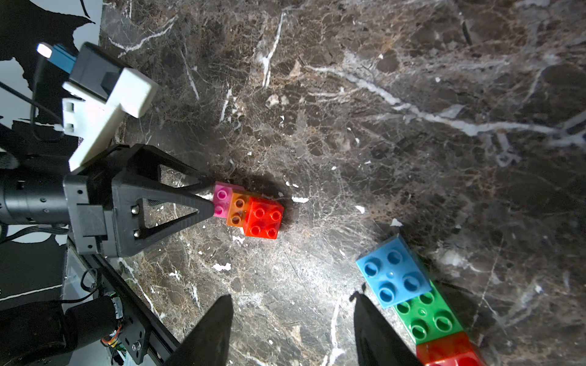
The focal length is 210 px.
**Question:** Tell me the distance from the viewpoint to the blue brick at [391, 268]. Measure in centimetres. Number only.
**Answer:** 12.9

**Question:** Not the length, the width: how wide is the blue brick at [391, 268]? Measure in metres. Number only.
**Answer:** 0.034

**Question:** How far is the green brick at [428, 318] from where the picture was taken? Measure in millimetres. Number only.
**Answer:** 135

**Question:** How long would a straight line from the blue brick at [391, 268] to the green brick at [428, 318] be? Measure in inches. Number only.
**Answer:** 1.7

